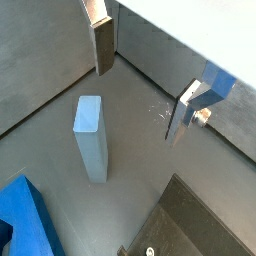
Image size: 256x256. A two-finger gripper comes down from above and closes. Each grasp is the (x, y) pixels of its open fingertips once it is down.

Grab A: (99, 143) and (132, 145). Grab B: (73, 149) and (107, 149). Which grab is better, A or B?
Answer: B

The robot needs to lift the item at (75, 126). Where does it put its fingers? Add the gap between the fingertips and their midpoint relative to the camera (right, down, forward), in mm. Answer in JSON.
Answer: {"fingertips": [[71, 136], [113, 134]], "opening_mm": 52, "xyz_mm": [-41, 6, 197]}

